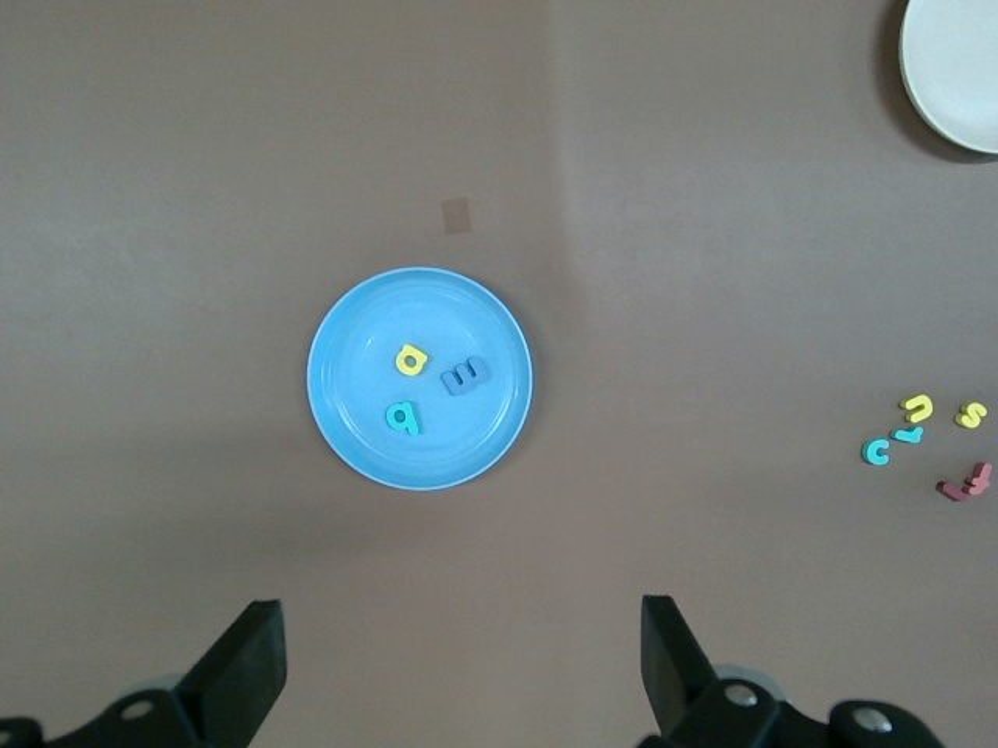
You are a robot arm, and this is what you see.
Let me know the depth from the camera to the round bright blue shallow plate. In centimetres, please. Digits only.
54.7
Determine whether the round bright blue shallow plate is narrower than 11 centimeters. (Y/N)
N.
